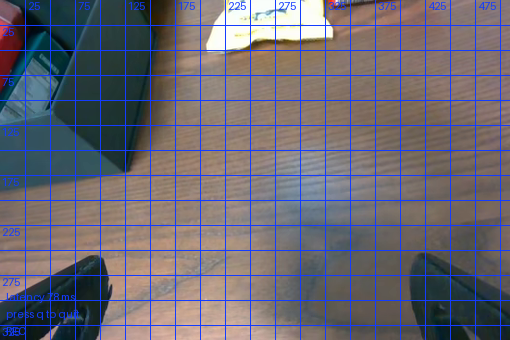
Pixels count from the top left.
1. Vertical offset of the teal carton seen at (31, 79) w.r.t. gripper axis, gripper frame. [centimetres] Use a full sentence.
In the gripper's frame, the teal carton seen at (31, 79) sits relative to its pointing line, up or down, at 2.1 cm up.
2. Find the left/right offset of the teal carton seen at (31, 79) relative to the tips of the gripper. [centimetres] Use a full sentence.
The left/right displacement of the teal carton seen at (31, 79) relative to the tool tip is 21.9 cm left.
